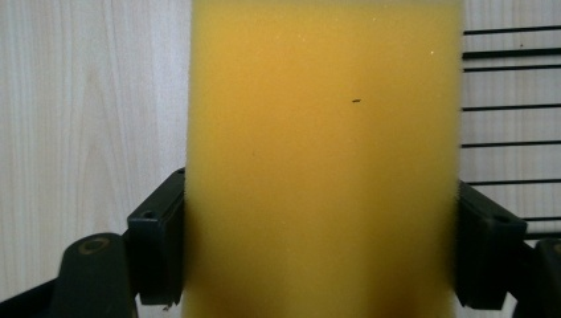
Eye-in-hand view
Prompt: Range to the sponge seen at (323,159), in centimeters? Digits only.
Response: 6

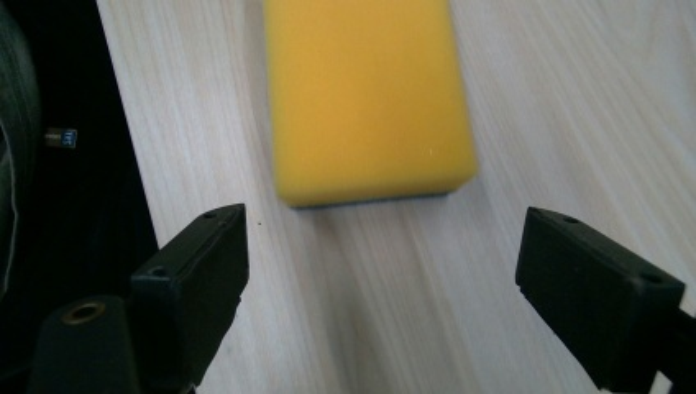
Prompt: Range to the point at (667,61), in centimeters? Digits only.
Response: 16

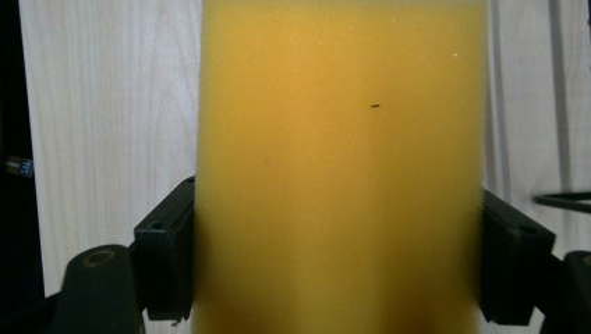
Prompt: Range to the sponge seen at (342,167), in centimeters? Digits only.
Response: 6

